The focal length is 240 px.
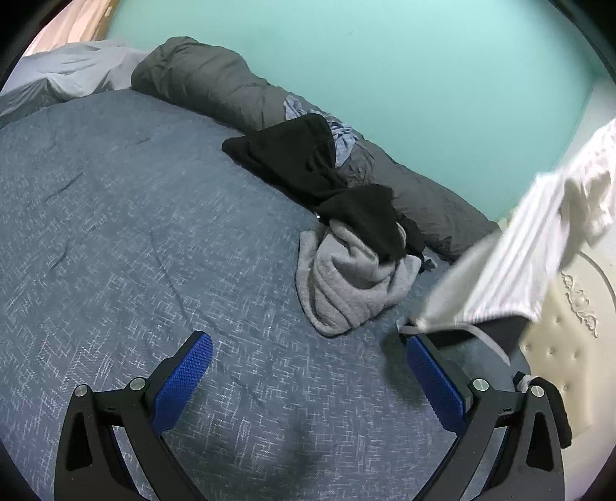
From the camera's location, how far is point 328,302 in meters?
0.34

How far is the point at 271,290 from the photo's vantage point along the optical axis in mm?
346

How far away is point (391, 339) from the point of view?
16.17 inches

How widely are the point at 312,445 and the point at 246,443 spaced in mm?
73

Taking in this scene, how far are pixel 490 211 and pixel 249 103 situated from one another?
51.61 inches

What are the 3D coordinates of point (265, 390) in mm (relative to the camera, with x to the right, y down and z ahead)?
(-49, 143, 236)

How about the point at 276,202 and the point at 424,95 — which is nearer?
the point at 276,202

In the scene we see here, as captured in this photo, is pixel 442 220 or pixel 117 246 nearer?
pixel 117 246

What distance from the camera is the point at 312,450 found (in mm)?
201

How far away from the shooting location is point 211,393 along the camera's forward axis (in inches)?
7.81

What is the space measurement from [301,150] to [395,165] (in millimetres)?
390

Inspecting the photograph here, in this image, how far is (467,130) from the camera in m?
0.81

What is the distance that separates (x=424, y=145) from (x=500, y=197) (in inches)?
22.92

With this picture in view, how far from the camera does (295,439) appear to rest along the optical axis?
0.20 meters

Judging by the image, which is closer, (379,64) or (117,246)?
(117,246)

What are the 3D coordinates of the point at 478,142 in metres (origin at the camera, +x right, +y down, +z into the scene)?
(0.827, -0.588, 0.826)

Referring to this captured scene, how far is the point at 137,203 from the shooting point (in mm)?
282
